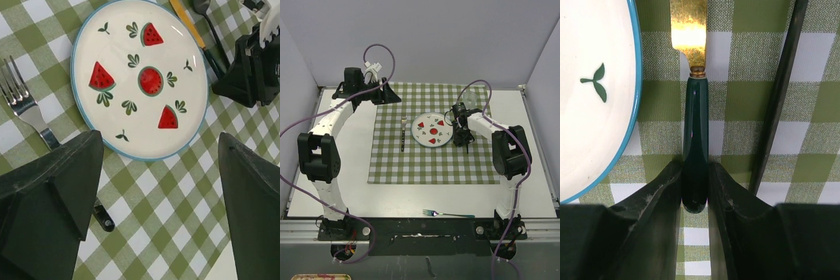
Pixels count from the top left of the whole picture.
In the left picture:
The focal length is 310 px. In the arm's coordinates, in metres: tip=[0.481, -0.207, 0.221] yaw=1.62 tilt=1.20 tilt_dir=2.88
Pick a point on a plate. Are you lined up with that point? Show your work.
Plate: at (139, 79)
Where the gripper would land if lowered vertically: (37, 149)
Gap right in the picture ≈ 0.115 m
Gap up in the picture ≈ 0.093 m
Picture right, in the arm's axes = (cos(yaw), sin(yaw)) = (cos(1.62), sin(1.62)) = (-0.049, 0.999)
Picture up, in the arm's axes = (-sin(yaw), cos(yaw)) = (-0.999, -0.049)
Move = gap right · picture right + gap up · picture up = 0.115 · (-0.049, 0.999) + 0.093 · (-0.999, -0.049) = (-0.099, 0.110) m
Target = tip + move = (0.481, -0.207) + (-0.099, 0.110) = (0.382, -0.097) m
Distance to move = √((-0.099)² + 0.110²) = 0.148 m
Lined up (within 0.02 m)? 0.148 ≥ 0.02, so no
